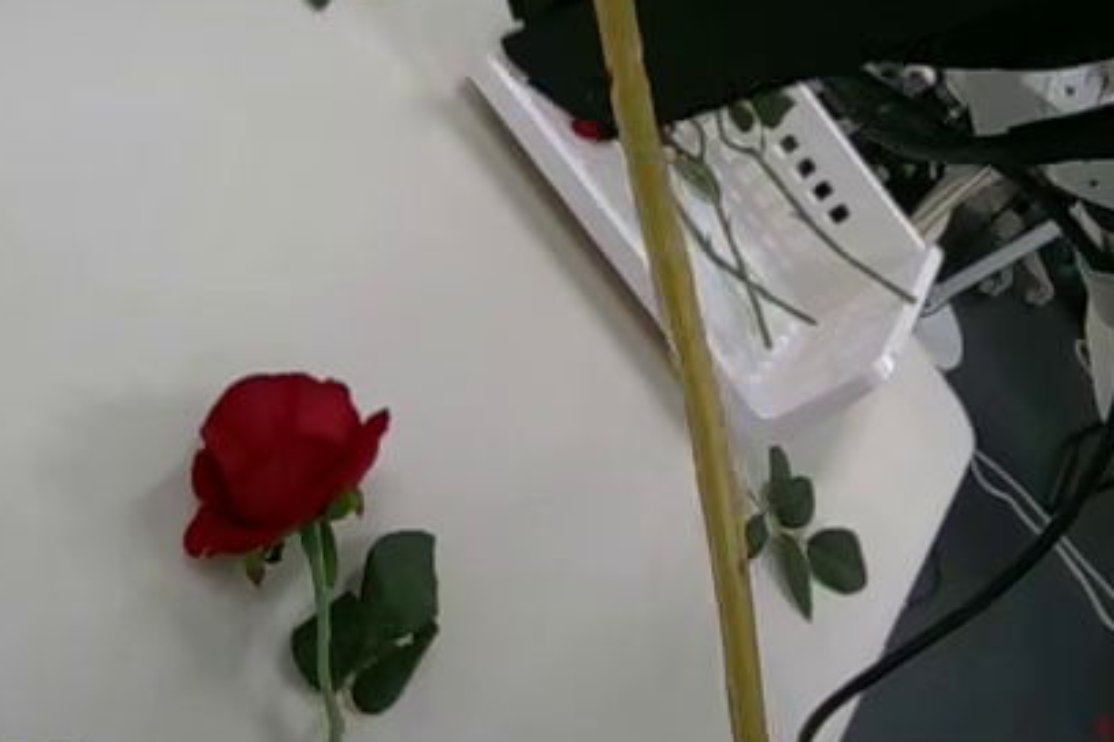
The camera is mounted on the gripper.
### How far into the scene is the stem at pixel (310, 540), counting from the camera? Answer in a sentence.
The camera is 46.1cm from the stem at pixel (310, 540).

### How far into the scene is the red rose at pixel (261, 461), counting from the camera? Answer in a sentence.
The camera is 43.4cm from the red rose at pixel (261, 461).

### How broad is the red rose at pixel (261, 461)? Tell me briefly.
Somewhere near 7.8cm.

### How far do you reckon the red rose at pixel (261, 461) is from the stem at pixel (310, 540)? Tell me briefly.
~5.0cm

